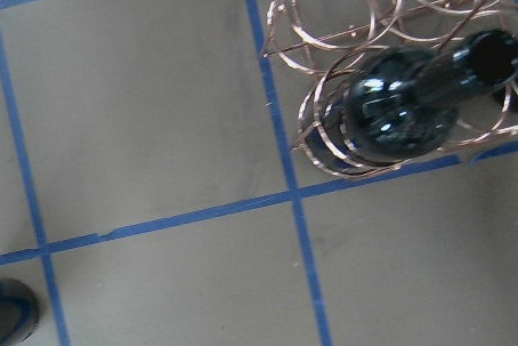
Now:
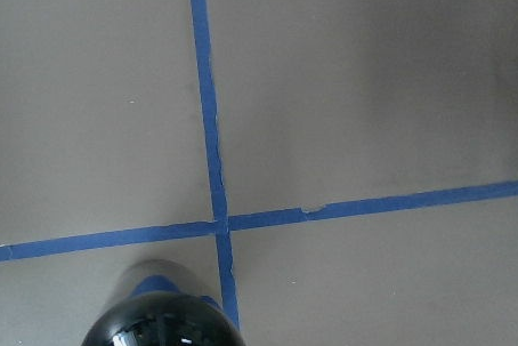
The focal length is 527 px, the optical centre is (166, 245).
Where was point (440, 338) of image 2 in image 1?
[208, 317]
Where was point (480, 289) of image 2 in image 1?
[232, 279]
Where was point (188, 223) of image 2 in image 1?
[21, 250]
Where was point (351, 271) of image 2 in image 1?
[138, 274]
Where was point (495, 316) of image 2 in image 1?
[246, 298]
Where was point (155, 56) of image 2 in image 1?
out of view
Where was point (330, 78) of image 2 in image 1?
[105, 142]
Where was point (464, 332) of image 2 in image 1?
[225, 311]
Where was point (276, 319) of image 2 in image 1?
[89, 312]
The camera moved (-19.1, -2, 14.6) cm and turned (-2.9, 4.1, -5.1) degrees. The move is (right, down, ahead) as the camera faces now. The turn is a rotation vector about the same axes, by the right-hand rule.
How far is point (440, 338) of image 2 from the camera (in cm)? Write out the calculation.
Same point in image 1: (208, 317)
Lens distortion: small
Without the rotation = (208, 317) rotated by (2.9, -4.1, 5.1) degrees = (165, 292)
Shift in x = 165 - 440 = -275 px
Pixels from centre = 165 - 166 = -1 px
Depth = (focal length * move right - pixels from centre * move ahead) / shift = (527 * (-19.1) - (-1) * 14.6) / (-275) = (-10065.7 - (-14.6)) / (-275) = -10051.1 / (-275) = 36.5 cm
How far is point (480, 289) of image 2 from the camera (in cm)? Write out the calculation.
Same point in image 1: (232, 279)
Lens distortion: small
Without the rotation = (232, 279) rotated by (2.9, -4.1, 5.1) degrees = (192, 256)
Shift in x = 192 - 480 = -288 px
Pixels from centre = 192 - 166 = 26 px
Depth = (focal length * move right - pixels from centre * move ahead) / shift = (527 * (-19.1) - 26 * 14.6) / (-288) = (-10065.7 - 379.6) / (-288) = -10445.3 / (-288) = 36.3 cm
